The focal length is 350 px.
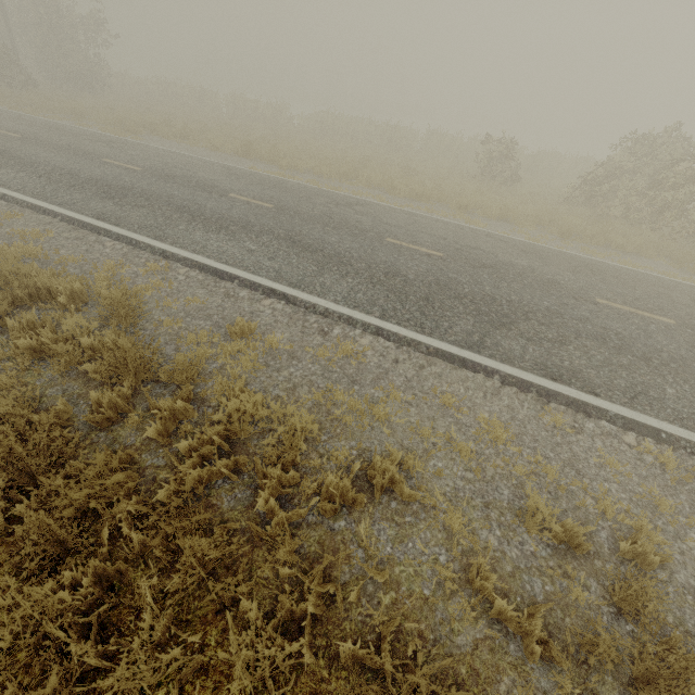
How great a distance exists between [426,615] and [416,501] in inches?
38.3

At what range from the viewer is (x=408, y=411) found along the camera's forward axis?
463 cm

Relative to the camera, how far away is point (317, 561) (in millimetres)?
3156

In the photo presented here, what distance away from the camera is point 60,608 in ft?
8.00

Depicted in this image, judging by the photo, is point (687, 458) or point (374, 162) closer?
point (687, 458)

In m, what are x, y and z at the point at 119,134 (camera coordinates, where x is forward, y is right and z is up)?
(16.05, -10.51, 9.85)

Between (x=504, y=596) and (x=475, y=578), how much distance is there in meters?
0.34

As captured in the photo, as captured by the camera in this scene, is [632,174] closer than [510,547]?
No

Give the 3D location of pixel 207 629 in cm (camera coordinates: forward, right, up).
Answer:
(277, -111, -225)

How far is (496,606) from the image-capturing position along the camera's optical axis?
2812 mm

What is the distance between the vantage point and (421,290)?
7016 millimetres

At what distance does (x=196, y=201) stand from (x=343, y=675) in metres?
10.2

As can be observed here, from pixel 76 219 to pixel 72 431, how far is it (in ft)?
20.6

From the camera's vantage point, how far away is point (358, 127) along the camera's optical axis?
2341 centimetres

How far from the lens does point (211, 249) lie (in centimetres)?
741

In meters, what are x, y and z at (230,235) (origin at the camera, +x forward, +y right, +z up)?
(8.03, -2.70, 2.60)

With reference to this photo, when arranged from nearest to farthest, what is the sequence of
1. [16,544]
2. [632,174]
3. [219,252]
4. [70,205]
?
[16,544], [219,252], [70,205], [632,174]

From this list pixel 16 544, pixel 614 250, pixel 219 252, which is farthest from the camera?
pixel 614 250

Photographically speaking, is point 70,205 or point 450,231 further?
point 450,231

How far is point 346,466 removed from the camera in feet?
12.7

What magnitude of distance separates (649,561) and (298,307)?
18.2 feet
